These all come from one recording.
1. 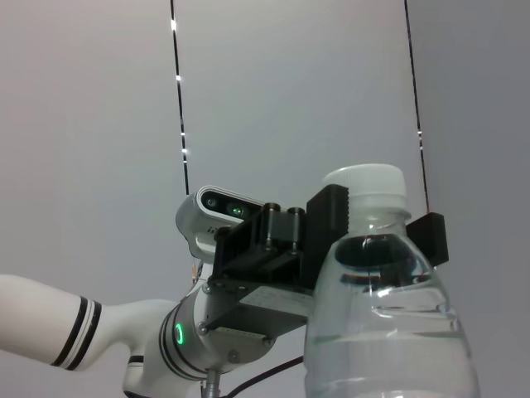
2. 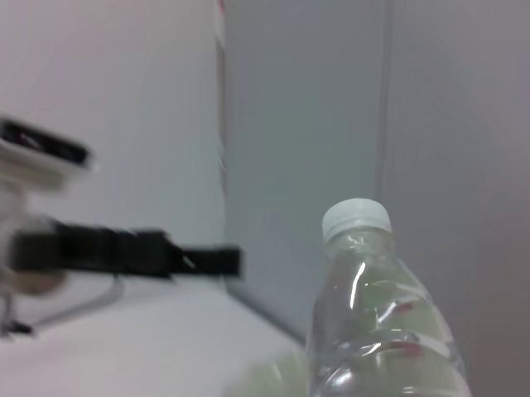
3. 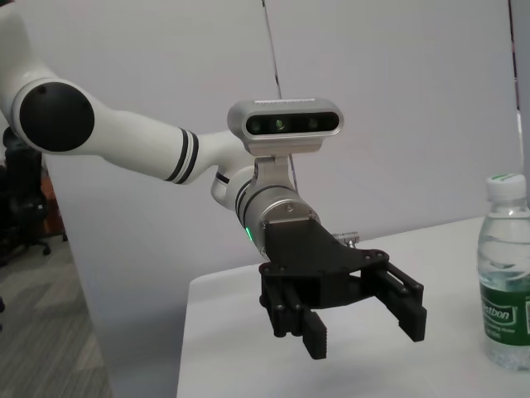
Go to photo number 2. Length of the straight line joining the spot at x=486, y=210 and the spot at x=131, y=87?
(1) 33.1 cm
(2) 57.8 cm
(2)
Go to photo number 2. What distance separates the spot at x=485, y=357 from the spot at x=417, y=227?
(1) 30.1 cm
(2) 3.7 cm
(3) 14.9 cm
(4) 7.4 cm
(3)
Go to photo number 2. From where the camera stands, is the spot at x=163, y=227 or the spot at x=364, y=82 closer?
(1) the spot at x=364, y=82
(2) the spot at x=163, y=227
(1)
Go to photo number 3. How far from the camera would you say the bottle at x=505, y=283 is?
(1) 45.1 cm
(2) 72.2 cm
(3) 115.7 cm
(1)
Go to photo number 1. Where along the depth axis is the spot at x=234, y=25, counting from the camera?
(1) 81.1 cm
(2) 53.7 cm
(1)
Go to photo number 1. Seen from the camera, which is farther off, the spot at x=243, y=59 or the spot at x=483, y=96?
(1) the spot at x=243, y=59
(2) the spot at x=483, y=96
(1)
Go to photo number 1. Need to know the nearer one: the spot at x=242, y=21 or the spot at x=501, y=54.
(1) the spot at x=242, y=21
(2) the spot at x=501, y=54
(2)
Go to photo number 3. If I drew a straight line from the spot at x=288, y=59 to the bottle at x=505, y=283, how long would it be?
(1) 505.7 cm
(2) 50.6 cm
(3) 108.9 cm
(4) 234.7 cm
(2)
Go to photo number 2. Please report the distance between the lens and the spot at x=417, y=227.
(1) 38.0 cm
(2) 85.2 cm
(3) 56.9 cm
(3)
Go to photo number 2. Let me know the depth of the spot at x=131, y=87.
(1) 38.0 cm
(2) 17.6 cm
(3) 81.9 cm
(3)
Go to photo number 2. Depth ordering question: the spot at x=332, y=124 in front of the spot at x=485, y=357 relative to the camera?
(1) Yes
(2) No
(2)
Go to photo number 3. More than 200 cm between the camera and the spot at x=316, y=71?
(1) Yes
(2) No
(2)
